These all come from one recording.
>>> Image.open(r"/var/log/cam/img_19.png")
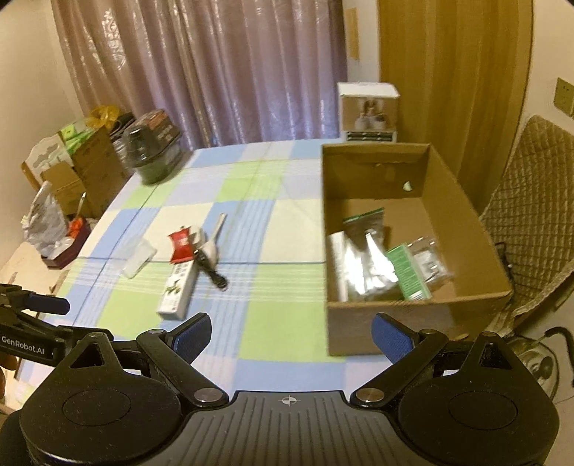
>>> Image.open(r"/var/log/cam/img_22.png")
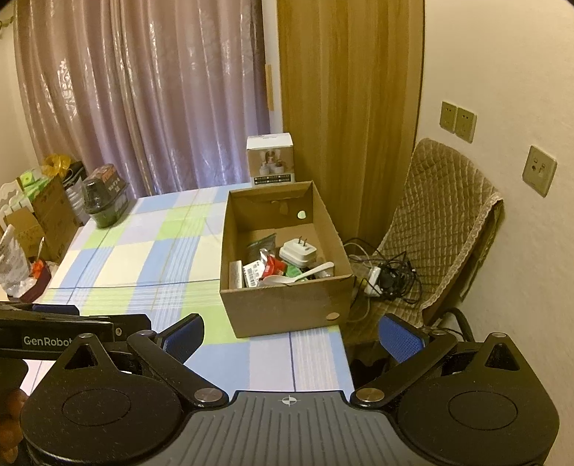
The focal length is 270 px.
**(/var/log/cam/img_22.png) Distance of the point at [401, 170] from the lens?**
Somewhere near 101.7 centimetres.

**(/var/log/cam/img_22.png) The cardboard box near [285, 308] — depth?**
44.3 centimetres, roughly.

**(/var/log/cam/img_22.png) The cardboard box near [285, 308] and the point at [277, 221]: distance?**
Roughly 33.0 centimetres in a straight line.

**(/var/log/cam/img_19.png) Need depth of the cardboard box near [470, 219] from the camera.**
Maybe 32.2 centimetres.

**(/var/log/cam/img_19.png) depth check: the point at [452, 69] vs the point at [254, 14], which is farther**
The point at [254, 14], I'd say.

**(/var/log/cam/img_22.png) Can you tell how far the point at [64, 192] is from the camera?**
That's 129.4 centimetres.

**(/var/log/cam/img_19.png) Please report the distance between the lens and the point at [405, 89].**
It's about 63.4 centimetres away.

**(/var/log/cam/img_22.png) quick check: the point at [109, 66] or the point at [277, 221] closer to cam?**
That's the point at [277, 221].

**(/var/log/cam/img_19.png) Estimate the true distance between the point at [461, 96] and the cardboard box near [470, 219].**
That's roughly 53.7 centimetres.

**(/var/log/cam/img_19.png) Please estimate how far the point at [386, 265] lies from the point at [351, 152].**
Approximately 22.8 centimetres.

